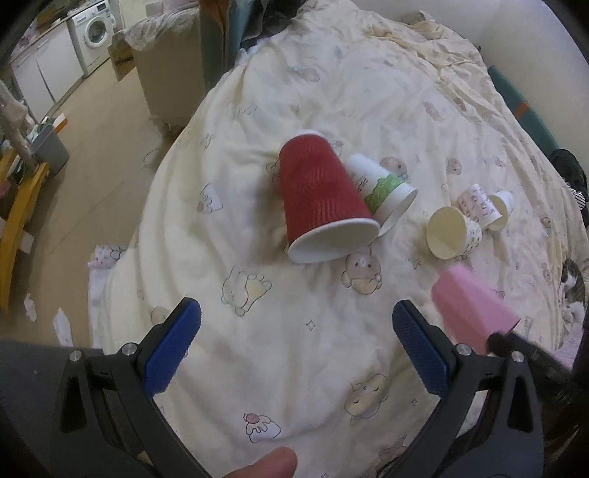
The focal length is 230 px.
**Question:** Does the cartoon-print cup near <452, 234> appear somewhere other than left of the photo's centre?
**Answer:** yes

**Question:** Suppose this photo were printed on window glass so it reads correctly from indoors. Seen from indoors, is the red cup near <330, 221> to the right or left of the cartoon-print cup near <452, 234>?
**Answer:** left

